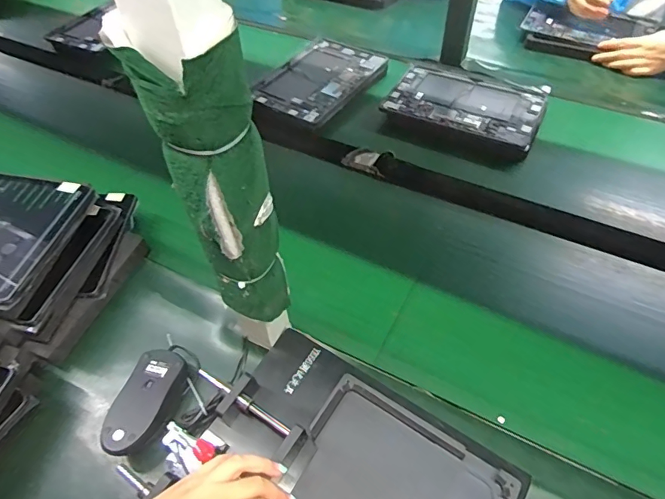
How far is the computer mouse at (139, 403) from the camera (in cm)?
48.2
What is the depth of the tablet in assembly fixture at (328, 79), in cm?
85.8
